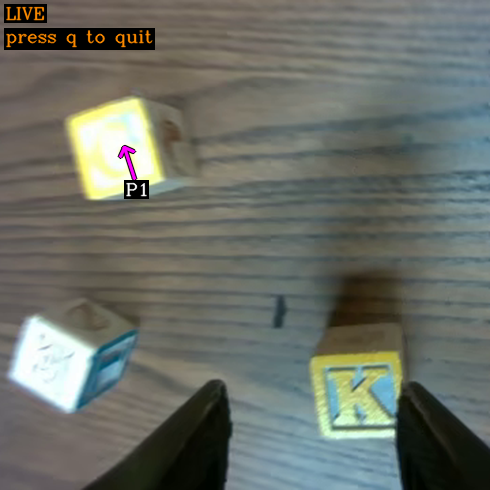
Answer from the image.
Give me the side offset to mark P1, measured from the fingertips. 6.4 centimeters to the left.
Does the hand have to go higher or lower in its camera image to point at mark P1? Up.
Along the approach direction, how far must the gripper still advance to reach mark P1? 7.8 centimeters.
